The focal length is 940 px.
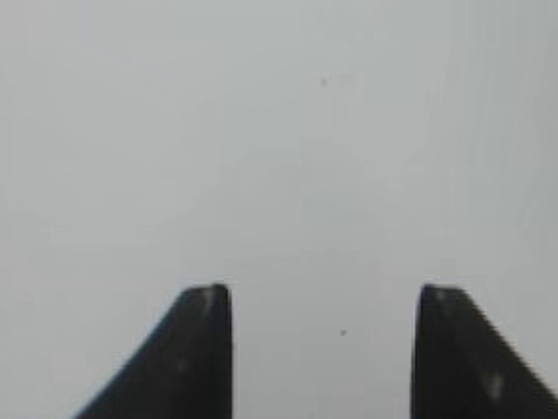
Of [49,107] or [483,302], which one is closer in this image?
[483,302]

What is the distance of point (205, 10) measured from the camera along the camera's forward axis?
51.7 centimetres

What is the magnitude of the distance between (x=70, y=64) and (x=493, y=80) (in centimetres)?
22.3

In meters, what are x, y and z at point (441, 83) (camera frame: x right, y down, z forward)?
(0.079, -0.061, 0.456)

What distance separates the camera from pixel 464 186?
416mm

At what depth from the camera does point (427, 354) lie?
0.107 metres

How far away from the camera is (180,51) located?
500 mm

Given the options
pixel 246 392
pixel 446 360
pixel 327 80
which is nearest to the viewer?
pixel 446 360

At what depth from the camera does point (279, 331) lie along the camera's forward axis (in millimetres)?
388

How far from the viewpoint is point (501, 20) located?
47.7cm

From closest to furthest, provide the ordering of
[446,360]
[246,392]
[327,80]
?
[446,360] → [246,392] → [327,80]

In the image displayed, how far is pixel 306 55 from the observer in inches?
19.03

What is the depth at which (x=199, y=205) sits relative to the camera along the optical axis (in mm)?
433

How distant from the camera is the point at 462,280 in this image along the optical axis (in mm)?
388

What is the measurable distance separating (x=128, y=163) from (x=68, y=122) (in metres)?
0.046

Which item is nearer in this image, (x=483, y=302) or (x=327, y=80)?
(x=483, y=302)

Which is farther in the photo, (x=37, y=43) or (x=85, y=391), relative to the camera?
(x=37, y=43)

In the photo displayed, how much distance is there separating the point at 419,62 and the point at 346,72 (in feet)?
0.121

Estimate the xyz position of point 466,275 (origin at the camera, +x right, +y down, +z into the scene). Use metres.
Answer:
(0.076, 0.027, 0.389)

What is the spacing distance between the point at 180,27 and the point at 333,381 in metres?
0.228

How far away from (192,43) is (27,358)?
0.188m

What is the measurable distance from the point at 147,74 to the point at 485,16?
0.178 m

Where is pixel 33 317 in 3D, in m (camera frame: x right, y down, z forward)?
(-0.103, 0.045, 0.412)
